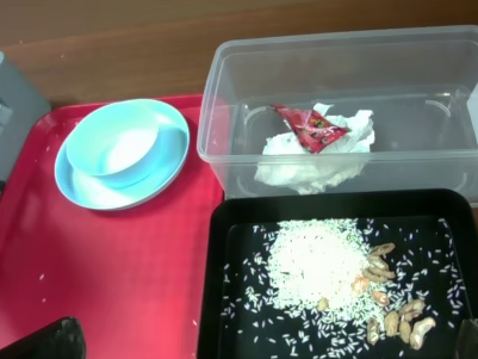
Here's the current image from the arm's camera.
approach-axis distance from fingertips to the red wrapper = 0.37 meters
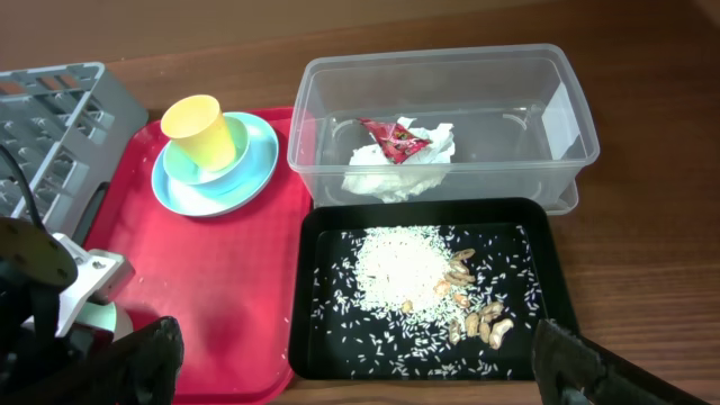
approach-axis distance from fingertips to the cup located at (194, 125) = 0.38 meters
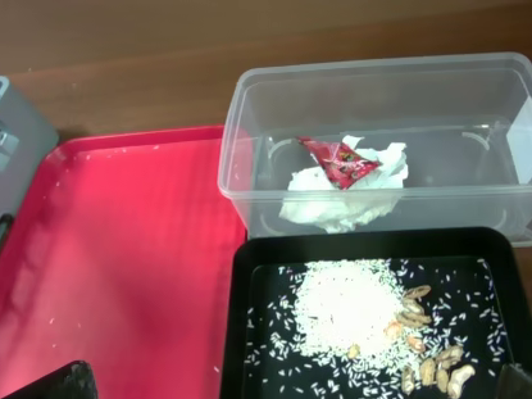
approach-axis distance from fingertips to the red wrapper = 0.37 meters
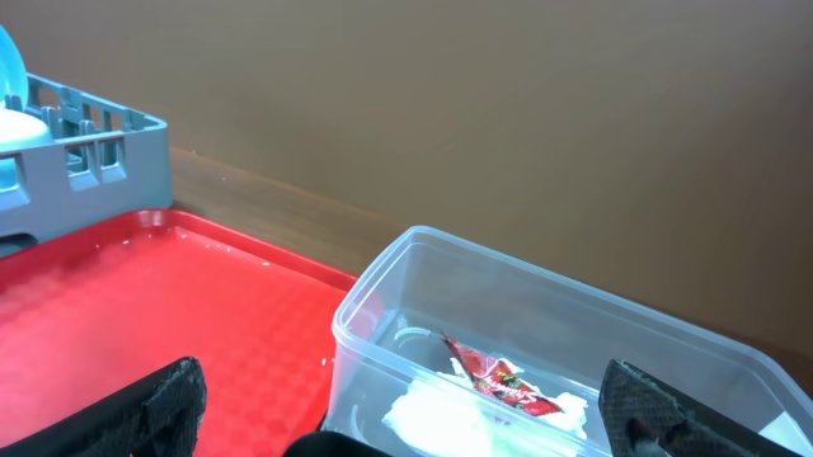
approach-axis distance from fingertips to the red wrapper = 0.16 meters
